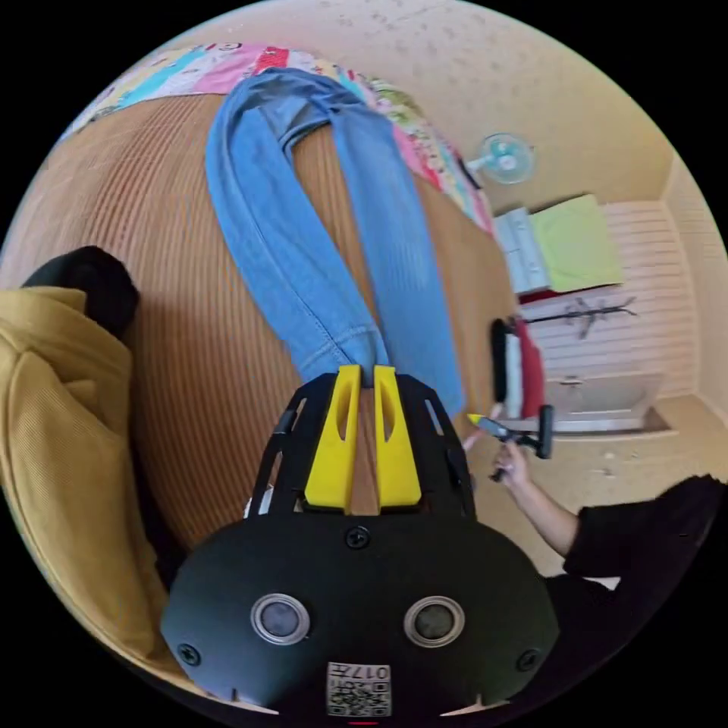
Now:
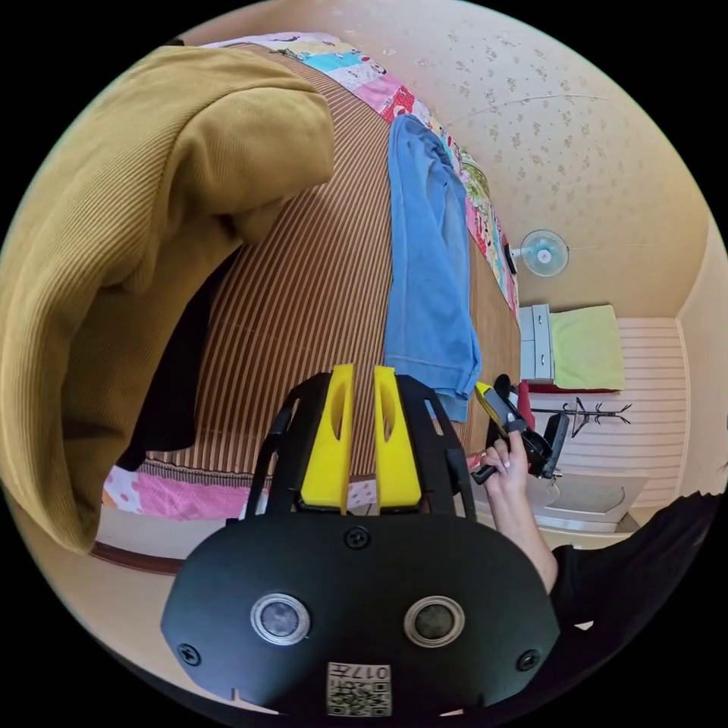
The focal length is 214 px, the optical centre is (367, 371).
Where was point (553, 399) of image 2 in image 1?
[553, 303]
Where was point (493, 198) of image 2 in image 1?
[428, 115]
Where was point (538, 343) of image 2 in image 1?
[525, 251]
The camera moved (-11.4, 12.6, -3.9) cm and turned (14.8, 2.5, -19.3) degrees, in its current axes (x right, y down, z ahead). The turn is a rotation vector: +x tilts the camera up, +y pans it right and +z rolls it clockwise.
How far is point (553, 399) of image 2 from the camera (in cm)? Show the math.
Match in image 1: (553, 303)
Lens distortion: too large to triangulate
Depth ≈ 199.5 cm
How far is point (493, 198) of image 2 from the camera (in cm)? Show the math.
Match in image 1: (428, 115)
Lens distortion: too large to triangulate
Depth ≈ 101.1 cm
